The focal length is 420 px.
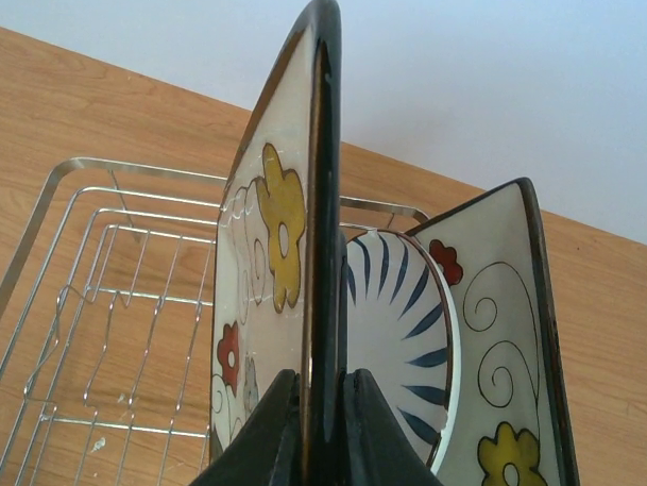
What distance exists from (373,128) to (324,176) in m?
0.41

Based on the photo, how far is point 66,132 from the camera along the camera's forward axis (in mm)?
452

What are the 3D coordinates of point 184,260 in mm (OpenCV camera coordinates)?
(-140, 17, 416)

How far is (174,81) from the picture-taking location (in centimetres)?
49.6

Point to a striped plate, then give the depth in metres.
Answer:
(399, 309), 0.269 metres

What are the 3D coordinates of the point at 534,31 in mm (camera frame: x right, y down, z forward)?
(163, -163, 319)

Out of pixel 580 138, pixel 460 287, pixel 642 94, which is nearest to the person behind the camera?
pixel 460 287

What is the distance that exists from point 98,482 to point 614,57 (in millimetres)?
529

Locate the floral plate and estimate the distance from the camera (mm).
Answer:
(279,234), 111 mm

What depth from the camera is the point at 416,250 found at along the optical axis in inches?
10.41

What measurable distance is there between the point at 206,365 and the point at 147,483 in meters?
0.10

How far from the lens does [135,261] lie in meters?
0.41

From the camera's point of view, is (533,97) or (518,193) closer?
(518,193)

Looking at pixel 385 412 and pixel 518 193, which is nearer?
pixel 385 412

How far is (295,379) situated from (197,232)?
0.37 metres

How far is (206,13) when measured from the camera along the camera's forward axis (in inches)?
15.49

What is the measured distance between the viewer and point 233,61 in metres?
0.44

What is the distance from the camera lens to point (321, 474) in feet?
0.22

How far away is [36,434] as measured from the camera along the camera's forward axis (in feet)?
1.11
